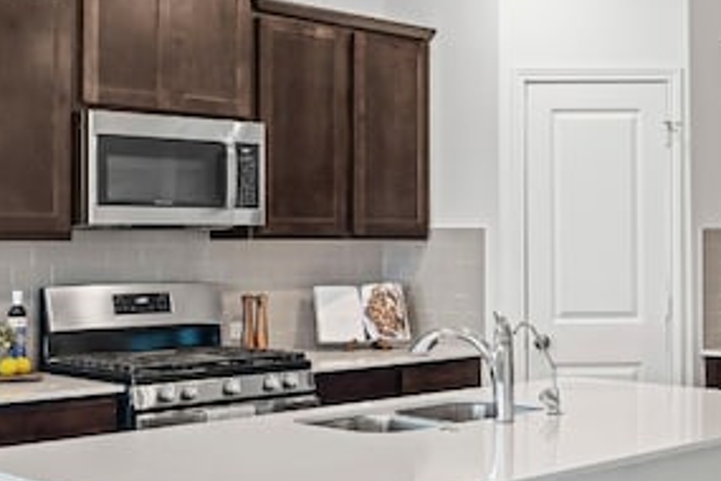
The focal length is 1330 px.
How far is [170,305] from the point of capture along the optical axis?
537 centimetres

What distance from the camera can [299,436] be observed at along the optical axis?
3295 mm

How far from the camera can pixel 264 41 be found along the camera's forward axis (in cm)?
544

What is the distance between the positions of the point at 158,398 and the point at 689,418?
6.22 feet

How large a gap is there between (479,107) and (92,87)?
1.85m

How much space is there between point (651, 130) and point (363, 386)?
173cm

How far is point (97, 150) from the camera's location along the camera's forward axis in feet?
15.8

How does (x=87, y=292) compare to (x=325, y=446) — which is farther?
(x=87, y=292)

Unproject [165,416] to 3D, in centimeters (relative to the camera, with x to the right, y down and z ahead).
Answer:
(-65, 60, 461)

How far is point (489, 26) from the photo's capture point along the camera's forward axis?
5.90 meters

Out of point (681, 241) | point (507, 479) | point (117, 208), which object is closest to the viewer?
point (507, 479)

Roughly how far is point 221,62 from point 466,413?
78.9 inches

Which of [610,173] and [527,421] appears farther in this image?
[610,173]

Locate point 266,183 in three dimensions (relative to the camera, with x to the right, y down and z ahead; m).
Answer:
(-0.37, -0.23, 5.47)

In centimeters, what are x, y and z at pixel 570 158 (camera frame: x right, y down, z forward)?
(93, -37, 585)

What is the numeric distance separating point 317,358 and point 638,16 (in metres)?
2.06

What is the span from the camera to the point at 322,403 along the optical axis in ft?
17.2

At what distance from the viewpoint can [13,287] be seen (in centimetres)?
500

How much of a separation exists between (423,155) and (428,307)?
0.70 meters

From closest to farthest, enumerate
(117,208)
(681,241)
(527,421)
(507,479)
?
(507,479)
(527,421)
(117,208)
(681,241)

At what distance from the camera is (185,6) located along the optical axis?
16.7ft

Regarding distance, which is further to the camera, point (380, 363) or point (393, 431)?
point (380, 363)

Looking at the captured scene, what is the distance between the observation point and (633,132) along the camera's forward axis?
5.83 meters
